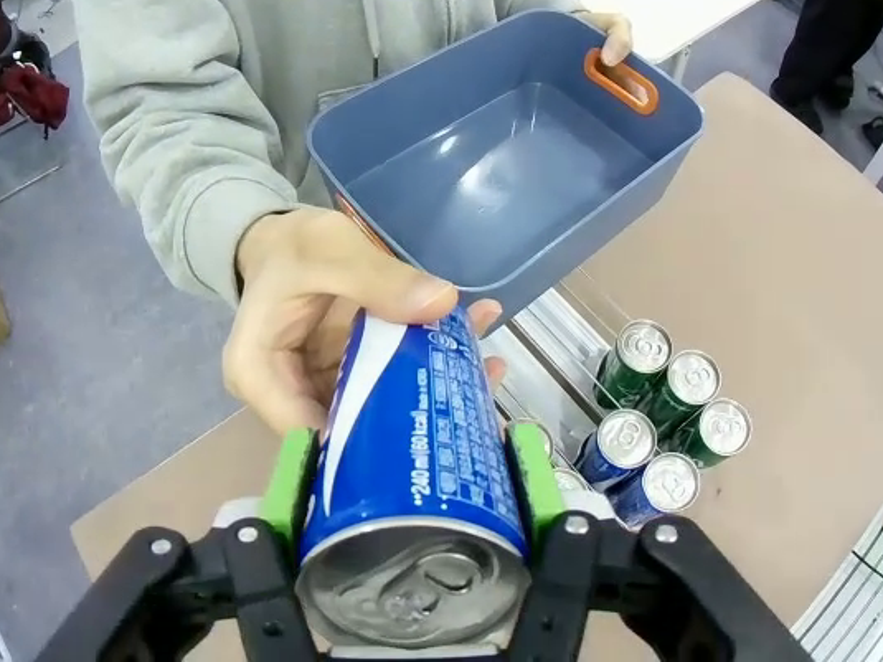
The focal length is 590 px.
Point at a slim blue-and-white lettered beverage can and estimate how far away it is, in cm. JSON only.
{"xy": [415, 539], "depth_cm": 9.8}
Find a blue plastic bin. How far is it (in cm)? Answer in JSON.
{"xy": [495, 159], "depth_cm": 51.2}
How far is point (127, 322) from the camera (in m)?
1.725
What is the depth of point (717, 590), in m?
0.080
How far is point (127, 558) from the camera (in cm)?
9.0
